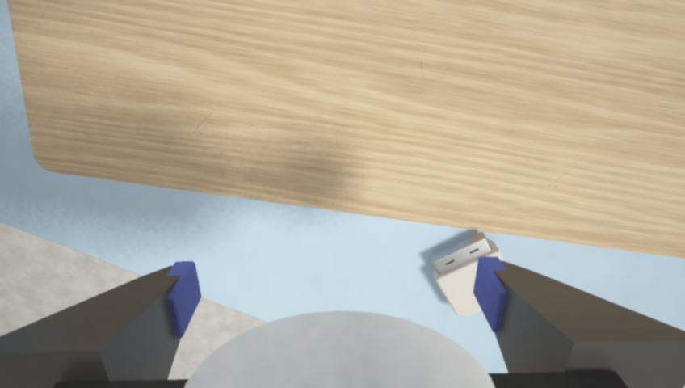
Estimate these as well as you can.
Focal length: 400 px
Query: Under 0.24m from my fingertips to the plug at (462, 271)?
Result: Yep.
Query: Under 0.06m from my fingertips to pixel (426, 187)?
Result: Nope.
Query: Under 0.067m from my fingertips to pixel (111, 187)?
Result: Nope.
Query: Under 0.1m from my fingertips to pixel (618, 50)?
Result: Nope.
